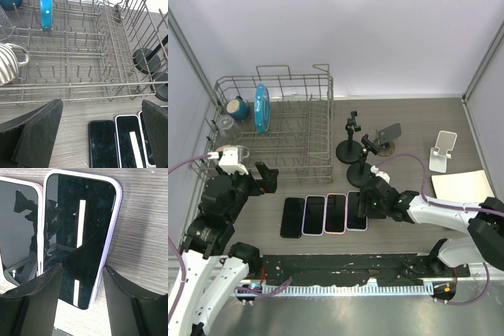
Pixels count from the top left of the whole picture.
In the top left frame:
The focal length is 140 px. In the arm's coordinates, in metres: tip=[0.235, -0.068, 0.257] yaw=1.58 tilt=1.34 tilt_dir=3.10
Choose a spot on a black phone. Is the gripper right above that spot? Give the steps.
Black phone: at (103, 143)
Going straight down, the gripper lands at: (80, 131)
Error right in the picture ≈ 0.059 m
Error up in the picture ≈ -0.031 m
Picture right, in the arm's axes = (cos(yaw), sin(yaw)) = (cos(1.58), sin(1.58)) = (-0.009, 1.000)
Picture up, in the arm's axes = (-sin(yaw), cos(yaw)) = (-1.000, -0.009)
Move = error right * picture right + error up * picture up = 0.059 * (-0.009, 1.000) + (-0.031) * (-1.000, -0.009) = (0.030, 0.059) m
New position = tip + move = (0.235, -0.068) + (0.030, 0.059) = (0.265, -0.009) m
Length of the move = sqrt(0.030^2 + 0.059^2) = 0.066 m
Lined up (within 0.02 m)? 0.066 >= 0.02, so no
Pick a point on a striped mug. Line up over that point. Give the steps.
Striped mug: at (3, 63)
Going straight down, the gripper lands at: (80, 131)
Error right in the picture ≈ -0.168 m
Error up in the picture ≈ 0.104 m
Picture right, in the arm's axes = (cos(yaw), sin(yaw)) = (cos(1.58), sin(1.58)) = (-0.009, 1.000)
Picture up, in the arm's axes = (-sin(yaw), cos(yaw)) = (-1.000, -0.009)
Move = error right * picture right + error up * picture up = -0.168 * (-0.009, 1.000) + 0.104 * (-1.000, -0.009) = (-0.102, -0.169) m
New position = tip + move = (0.235, -0.068) + (-0.102, -0.169) = (0.133, -0.237) m
Length of the move = sqrt((-0.102)^2 + (-0.169)^2) = 0.197 m
Lined up before the move (within 0.02 m)? 0.197 >= 0.02, so no
